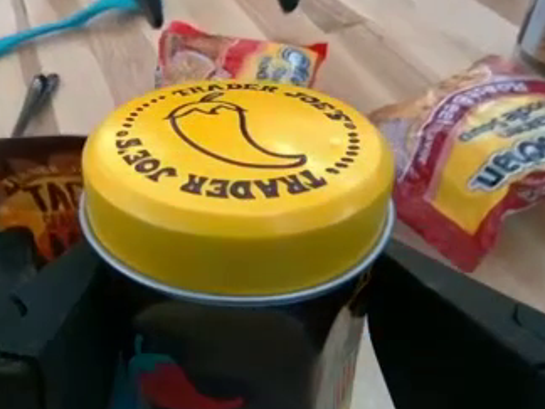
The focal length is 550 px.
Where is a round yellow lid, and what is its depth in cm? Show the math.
Location: (238, 169)
Edge pixels: (84, 189), (391, 189)
Size in the image = 391 - 84 = 307 px
Physical size ≈ 4.4 cm
Depth = focal length × physical size / size in the image = 550 × 4.4 / 307 = 7.9 cm
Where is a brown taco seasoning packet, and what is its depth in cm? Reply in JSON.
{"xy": [17, 175], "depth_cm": 20.8}
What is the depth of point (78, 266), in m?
0.085
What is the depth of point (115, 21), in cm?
48.8
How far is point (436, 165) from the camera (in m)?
0.272
